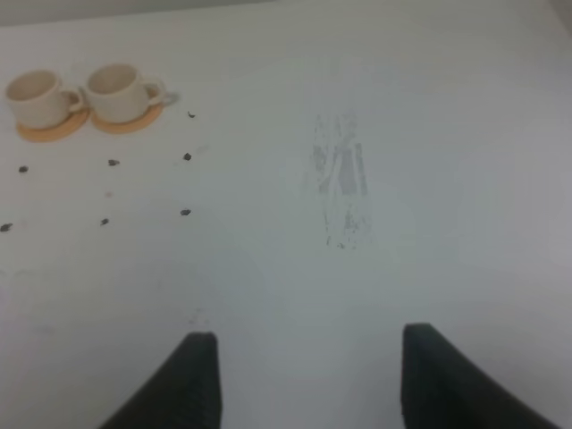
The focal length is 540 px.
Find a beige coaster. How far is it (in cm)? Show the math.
Position in the image: (72, 124)
Endpoints: (20, 135), (85, 121)
Size in pixels = √((85 - 20)² + (135 - 121)²) = 66 px
Actual size ≈ 6.6 cm
Depth = focal length × actual size / size in pixels = 540 × 6.6 / 66 = 54.0 cm
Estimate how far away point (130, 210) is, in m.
0.481
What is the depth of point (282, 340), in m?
0.384
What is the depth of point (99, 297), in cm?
42.2
